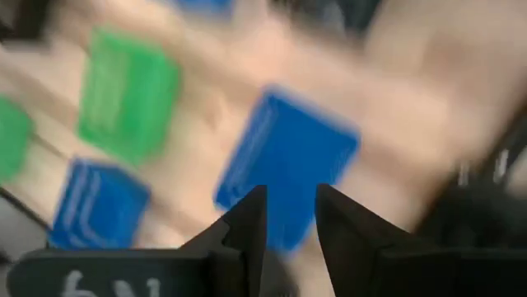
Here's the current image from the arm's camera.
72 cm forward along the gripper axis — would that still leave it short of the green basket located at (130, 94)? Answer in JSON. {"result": false}
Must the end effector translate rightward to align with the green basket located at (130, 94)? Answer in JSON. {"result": false}
